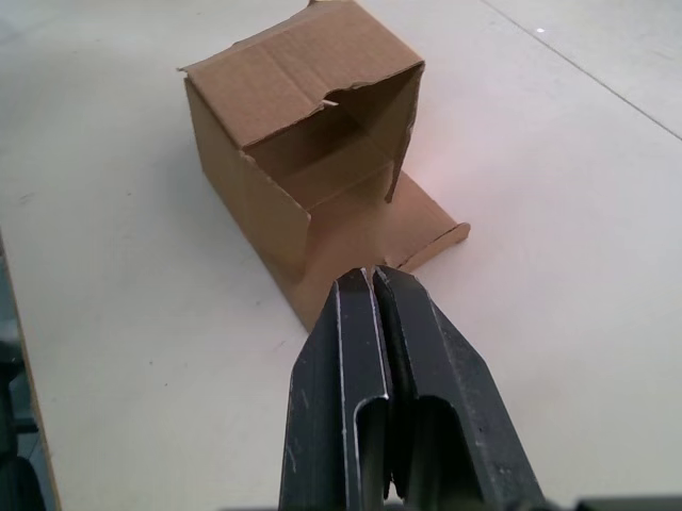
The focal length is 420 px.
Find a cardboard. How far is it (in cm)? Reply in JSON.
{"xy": [304, 111], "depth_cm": 18.1}
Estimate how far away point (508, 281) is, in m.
0.207
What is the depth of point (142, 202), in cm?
24.5
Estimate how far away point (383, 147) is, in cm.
25.1
